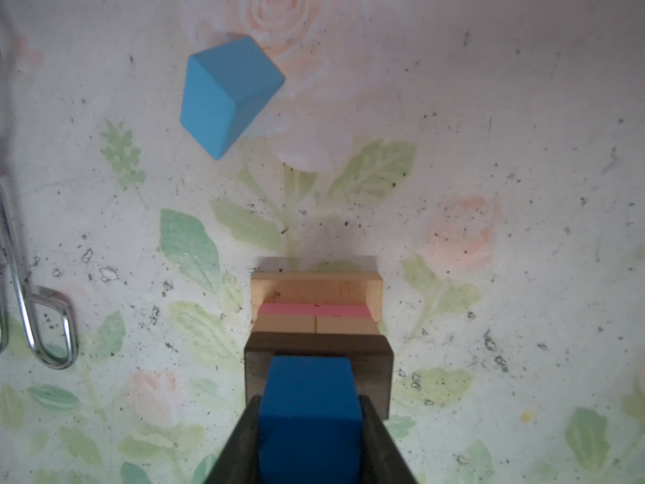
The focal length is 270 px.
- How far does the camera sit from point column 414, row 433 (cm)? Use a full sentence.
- In camera coordinates, point column 414, row 433 has a depth of 18.6 cm.
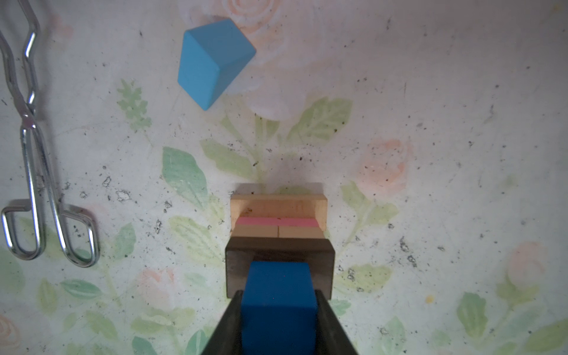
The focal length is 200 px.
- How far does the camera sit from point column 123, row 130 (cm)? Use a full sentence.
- In camera coordinates, point column 123, row 130 has a depth of 15.5 cm.
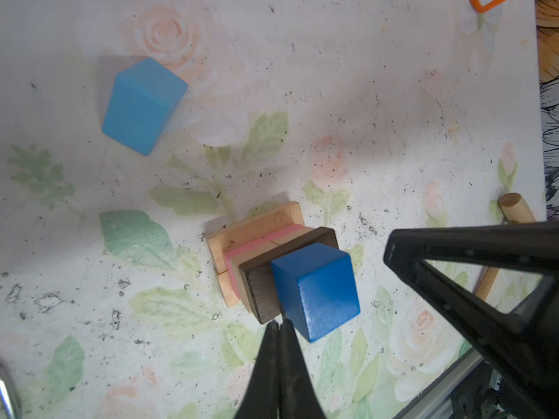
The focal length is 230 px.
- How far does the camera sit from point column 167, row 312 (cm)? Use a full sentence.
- In camera coordinates, point column 167, row 312 has a depth of 16.7 cm.
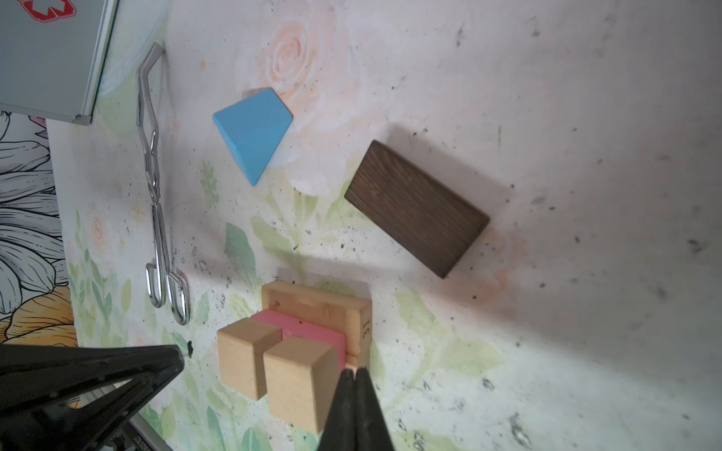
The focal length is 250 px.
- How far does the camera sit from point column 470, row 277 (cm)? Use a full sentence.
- In camera coordinates, point column 470, row 277 has a depth of 11.4 cm.
